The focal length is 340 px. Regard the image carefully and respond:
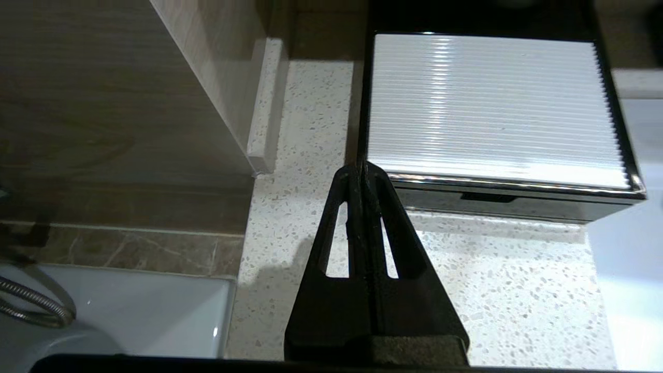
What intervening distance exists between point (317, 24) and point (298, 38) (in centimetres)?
3.7

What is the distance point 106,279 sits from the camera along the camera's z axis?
55.4 centimetres

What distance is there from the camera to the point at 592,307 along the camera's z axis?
284 millimetres

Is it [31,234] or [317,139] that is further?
[31,234]

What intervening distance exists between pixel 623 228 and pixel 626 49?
22.0 centimetres

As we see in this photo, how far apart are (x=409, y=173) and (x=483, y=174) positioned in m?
0.06

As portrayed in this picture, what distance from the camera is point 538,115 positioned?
0.975 ft

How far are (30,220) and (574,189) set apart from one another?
2.681 ft

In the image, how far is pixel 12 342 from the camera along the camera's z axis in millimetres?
599

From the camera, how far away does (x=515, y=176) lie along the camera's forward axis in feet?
0.89

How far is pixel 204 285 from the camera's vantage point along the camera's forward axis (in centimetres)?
54.0

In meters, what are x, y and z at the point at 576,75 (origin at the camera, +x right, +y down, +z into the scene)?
(0.232, -0.110, 0.312)

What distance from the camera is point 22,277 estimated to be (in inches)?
22.02

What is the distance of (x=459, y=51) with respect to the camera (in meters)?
0.33

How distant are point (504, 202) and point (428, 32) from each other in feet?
0.63

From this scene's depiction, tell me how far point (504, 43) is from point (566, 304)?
25.4 centimetres

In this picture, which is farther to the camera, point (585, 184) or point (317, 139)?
point (317, 139)

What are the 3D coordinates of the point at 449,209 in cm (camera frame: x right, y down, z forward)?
(10.9, 1.7, 30.9)

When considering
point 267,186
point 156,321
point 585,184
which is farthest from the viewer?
point 156,321

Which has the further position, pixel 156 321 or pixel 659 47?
pixel 156 321

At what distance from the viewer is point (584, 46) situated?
0.33m

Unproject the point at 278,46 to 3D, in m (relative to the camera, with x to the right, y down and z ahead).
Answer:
(-0.059, -0.160, 0.369)

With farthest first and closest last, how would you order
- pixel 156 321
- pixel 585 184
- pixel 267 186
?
1. pixel 156 321
2. pixel 267 186
3. pixel 585 184
